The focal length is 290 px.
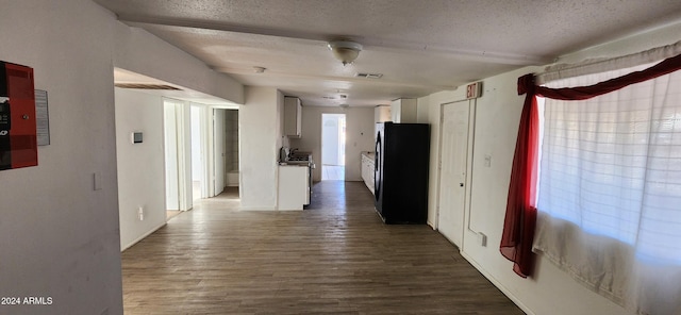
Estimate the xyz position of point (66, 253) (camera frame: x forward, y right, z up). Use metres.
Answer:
(1.37, -1.28, -0.45)

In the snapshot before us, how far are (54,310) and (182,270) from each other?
1.90 meters

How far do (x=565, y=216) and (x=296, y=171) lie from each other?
13.2ft

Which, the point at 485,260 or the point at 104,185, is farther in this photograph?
the point at 485,260

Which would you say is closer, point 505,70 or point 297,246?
point 505,70

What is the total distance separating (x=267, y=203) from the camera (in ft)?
17.5

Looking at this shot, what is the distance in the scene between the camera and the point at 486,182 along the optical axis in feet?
10.6

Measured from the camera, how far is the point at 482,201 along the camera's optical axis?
3326mm

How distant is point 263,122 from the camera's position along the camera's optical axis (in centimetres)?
515

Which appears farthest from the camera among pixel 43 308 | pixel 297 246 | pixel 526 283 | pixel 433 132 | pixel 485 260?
pixel 433 132

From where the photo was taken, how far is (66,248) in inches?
53.9

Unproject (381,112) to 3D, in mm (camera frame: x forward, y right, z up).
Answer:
(7758, 1082, 1194)

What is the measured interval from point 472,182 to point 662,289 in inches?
81.1

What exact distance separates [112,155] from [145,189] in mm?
2743

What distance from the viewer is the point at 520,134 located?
248cm

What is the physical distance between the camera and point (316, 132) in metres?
8.43

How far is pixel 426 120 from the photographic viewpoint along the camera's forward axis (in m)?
5.10

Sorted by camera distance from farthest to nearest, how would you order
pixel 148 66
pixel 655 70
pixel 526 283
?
pixel 526 283
pixel 148 66
pixel 655 70

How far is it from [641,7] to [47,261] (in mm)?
2931

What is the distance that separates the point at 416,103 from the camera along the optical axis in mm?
5484

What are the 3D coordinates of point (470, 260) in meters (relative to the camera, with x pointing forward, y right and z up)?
(3.49, 1.55, -1.22)

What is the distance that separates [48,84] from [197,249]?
9.28 feet

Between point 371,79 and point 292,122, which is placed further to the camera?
point 292,122
